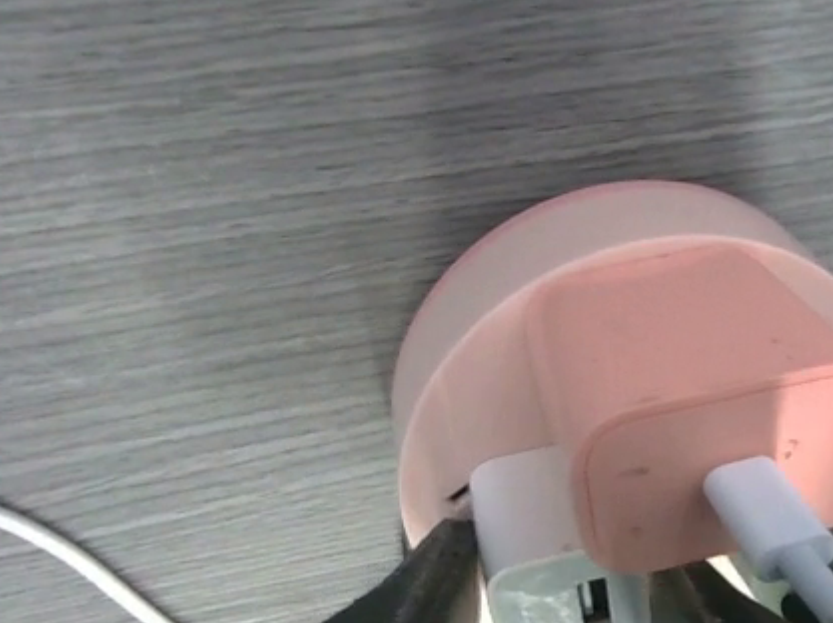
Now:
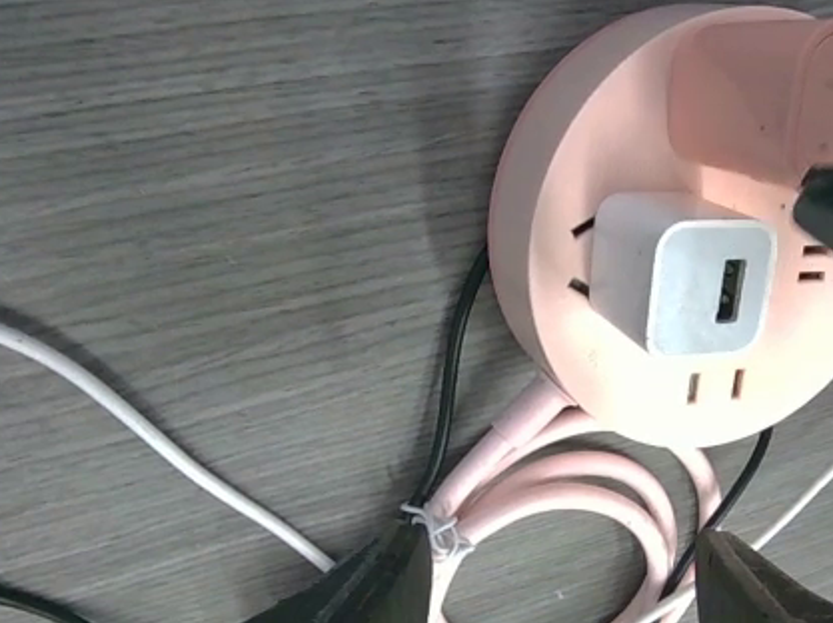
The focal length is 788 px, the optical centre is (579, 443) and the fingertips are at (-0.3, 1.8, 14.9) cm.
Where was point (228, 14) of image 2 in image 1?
[61, 147]
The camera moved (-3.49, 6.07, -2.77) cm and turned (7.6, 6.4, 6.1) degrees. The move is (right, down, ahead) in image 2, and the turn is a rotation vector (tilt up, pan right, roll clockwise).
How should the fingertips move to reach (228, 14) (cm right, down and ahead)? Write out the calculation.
In image 1: (61, 147)
Lens distortion: small
Corrected for the turn = (61, 147) rotated by (-7.6, -6.4, -6.1) degrees = (-78, 304)
Parallax in x = -78 - 228 = -306 px
Pixels from centre = -78 - 579 = -657 px
Depth = (focal length · move right - pixels from centre · move ahead) / parallax = (788 · (-3.49) - (-657) · (-2.77)) / (-306) = (-2750.12 - 1819.89) / (-306) = -4570.01 / (-306) = 14.9 cm
Right of the camera = (x - centre x) · depth / focal length = (228 - 579) · 14.9 / 788 = -6.6 cm
Down from the camera = (y - centre y) · depth / focal length = (14 - 443) · 14.9 / 788 = -8.1 cm
Offset = (right, down, depth) - fingertips = (-6.6, -8.1, 14.9) - (-0.3, 1.8, 14.9) = (-6.3, -9.9, 0.0) cm
Is that point where the fingertips would close? no
